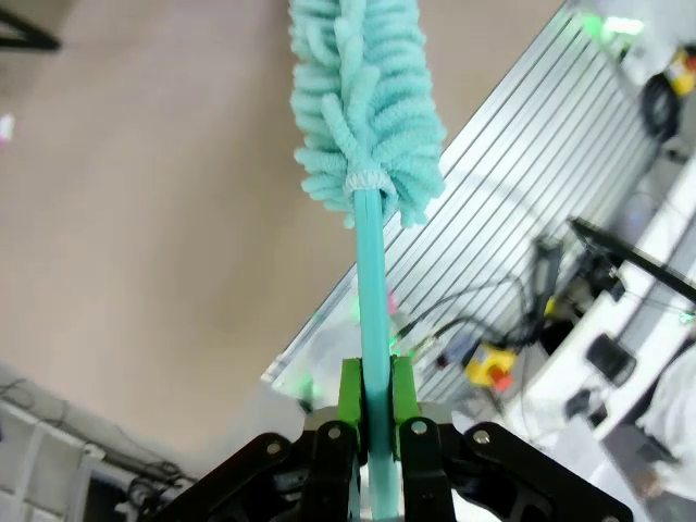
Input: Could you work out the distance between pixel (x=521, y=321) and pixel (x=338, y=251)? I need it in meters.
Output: 0.492m.
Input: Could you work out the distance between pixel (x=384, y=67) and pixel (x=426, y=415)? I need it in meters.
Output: 0.123m.
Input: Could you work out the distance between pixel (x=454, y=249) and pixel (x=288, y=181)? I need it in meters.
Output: 0.351m.
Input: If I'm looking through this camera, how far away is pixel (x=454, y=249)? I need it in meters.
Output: 0.642m.
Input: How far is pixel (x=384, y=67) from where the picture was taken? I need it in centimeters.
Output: 13.7cm.
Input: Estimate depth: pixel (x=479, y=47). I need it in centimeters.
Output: 36.8cm.
